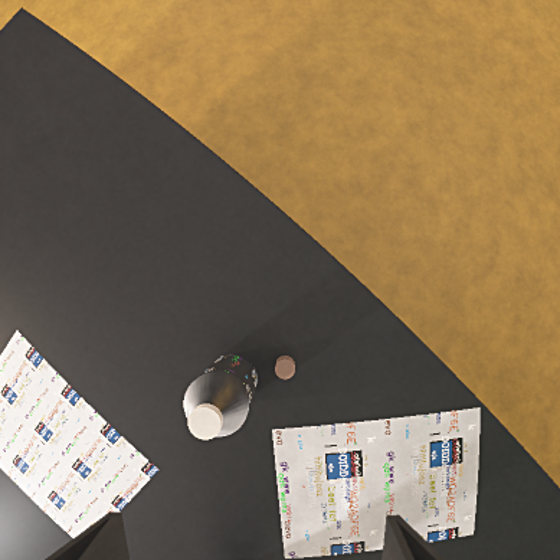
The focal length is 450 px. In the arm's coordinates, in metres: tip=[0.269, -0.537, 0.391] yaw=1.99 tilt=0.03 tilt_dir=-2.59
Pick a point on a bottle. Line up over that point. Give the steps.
Bottle: pixel (220, 398)
Where the gripper would land: (280, 345)
Offset right in the image: about -0.053 m
Offset up in the image: about -0.029 m
Image right, in the arm's axes = (cos(yaw), sin(yaw)) = (cos(1.99), sin(1.99)) = (-0.407, 0.913)
Image up, in the arm's axes = (-sin(yaw), cos(yaw)) = (-0.913, -0.407)
Move = offset right * image right + offset up * image up = -0.053 * (-0.407, 0.913) + (-0.029) * (-0.913, -0.407) = (0.048, -0.037) m
Target = tip + move = (0.269, -0.537) + (0.048, -0.037) = (0.317, -0.574) m
Length of the move = sqrt(0.048^2 + (-0.037)^2) = 0.061 m
Lined up before moving (within 0.02 m)? 0.061 >= 0.02, so no
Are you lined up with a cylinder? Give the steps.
Cylinder: pixel (285, 367)
Where the gripper would land: (280, 345)
Offset right in the image: about 0.007 m
Offset up in the image: about -0.024 m
Image right, in the arm's axes = (cos(yaw), sin(yaw)) = (cos(1.99), sin(1.99)) = (-0.407, 0.913)
Image up, in the arm's axes = (-sin(yaw), cos(yaw)) = (-0.913, -0.407)
Move = offset right * image right + offset up * image up = 0.007 * (-0.407, 0.913) + (-0.024) * (-0.913, -0.407) = (0.019, 0.016) m
Target = tip + move = (0.269, -0.537) + (0.019, 0.016) = (0.288, -0.521) m
Length of the move = sqrt(0.019^2 + 0.016^2) = 0.025 m
Lined up (within 0.02 m)? 0.025 >= 0.02, so no
